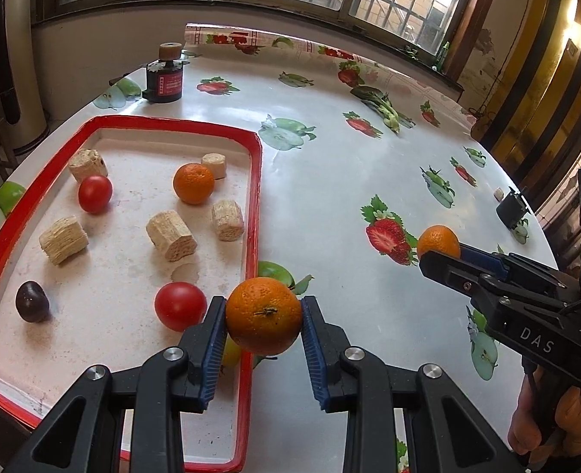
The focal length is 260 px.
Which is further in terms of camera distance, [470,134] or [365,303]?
[470,134]

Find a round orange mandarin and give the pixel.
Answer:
(263, 315)

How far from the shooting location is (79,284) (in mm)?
145

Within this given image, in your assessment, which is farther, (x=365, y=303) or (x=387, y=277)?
(x=387, y=277)

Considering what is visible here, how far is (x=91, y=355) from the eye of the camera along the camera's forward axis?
0.121m

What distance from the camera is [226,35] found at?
1.442ft

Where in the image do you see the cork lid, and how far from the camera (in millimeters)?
(169, 51), 277 millimeters

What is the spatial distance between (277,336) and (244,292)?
0.023m

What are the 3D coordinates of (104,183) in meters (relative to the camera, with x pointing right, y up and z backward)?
(-0.154, 0.045, -0.178)

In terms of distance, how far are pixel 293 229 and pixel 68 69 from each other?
197.9cm

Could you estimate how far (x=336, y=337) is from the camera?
8.9 cm

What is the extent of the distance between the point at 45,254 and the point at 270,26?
55.08 inches

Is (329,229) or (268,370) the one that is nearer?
(268,370)

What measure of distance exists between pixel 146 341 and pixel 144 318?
1.6 cm

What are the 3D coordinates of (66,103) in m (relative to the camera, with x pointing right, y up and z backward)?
(-1.592, 0.980, -1.214)

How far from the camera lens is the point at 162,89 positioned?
1.028 feet

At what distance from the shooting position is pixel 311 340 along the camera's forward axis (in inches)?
3.58

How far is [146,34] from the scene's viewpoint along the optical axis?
0.985 metres

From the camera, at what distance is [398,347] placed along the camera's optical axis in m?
0.198
